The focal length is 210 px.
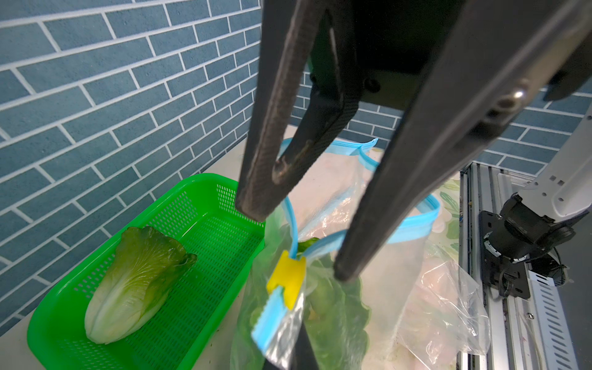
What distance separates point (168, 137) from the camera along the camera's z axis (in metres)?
0.53

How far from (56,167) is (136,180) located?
0.14 metres

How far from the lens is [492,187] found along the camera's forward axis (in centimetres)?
57.4

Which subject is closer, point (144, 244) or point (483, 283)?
point (144, 244)

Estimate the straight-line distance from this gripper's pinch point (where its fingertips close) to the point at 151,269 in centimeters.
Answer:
34.0

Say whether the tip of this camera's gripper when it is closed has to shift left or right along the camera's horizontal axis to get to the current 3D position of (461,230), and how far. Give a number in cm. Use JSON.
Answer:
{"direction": "right", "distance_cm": 41.3}

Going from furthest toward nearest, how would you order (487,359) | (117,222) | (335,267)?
(117,222) > (487,359) > (335,267)

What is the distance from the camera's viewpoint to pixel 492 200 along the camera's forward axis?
1.789 feet

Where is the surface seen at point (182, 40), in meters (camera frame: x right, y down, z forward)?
(-0.246, -0.341, 0.478)

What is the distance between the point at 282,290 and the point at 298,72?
0.234 ft

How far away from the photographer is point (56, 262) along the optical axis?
1.355 feet

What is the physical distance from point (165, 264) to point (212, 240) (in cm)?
13.1

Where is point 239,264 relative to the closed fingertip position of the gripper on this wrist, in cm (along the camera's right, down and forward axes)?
(-10.6, 8.2, 34.8)

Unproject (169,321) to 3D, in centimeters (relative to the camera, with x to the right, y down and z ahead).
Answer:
(-21.6, 20.7, 37.3)

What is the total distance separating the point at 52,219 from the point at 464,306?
0.77m

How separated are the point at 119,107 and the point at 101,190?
6.61 inches

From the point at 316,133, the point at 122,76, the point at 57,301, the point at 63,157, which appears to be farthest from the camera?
the point at 122,76

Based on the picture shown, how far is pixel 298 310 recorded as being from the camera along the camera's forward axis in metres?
0.08

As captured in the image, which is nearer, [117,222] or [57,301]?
[57,301]

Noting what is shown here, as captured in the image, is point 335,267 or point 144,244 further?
point 144,244

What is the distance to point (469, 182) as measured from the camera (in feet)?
1.97

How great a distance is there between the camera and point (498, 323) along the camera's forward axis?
1.214 ft

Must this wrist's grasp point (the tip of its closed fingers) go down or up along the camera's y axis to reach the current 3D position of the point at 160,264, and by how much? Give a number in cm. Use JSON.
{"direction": "down", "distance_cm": 5.3}

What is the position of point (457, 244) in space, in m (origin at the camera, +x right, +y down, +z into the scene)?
(0.383, 0.098, 0.471)

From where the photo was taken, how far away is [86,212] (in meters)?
0.43

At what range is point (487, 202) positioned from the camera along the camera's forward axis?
538 millimetres

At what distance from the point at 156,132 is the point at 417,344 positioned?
0.66 meters
